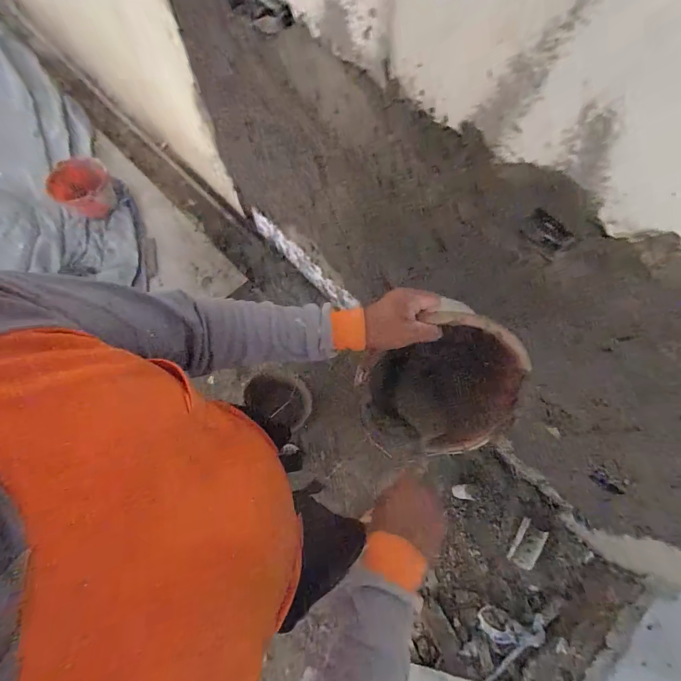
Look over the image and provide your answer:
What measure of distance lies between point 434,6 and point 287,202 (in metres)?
0.810

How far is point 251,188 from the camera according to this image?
1.321 meters

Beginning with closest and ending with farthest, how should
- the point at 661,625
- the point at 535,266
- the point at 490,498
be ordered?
the point at 535,266
the point at 661,625
the point at 490,498

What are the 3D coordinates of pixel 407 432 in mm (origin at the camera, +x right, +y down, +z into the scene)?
(100, 137, 542)

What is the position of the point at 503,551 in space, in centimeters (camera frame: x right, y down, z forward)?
(53.5, 69.7, 119.7)

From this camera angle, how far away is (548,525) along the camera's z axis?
119.7 centimetres

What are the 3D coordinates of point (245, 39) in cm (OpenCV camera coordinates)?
(-19.5, -62.0, 74.9)

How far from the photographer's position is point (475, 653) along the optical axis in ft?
3.646

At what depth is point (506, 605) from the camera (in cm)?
113.9

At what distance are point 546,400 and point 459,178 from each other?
522 mm

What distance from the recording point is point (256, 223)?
1.437 metres

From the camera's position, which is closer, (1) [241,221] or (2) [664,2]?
(2) [664,2]

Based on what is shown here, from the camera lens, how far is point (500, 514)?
1.235 meters

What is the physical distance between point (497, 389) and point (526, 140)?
13.23 inches

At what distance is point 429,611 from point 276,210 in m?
1.447

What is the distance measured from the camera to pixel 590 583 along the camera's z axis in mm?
1101

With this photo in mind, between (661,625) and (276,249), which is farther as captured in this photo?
(276,249)

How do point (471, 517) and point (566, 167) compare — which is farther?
point (471, 517)

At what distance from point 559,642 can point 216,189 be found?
6.355 feet

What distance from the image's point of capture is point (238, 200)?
1434 millimetres

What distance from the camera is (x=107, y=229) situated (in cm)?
150.8

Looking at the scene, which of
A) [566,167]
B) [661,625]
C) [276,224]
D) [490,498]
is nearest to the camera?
[566,167]

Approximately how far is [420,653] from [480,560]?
1.074 feet
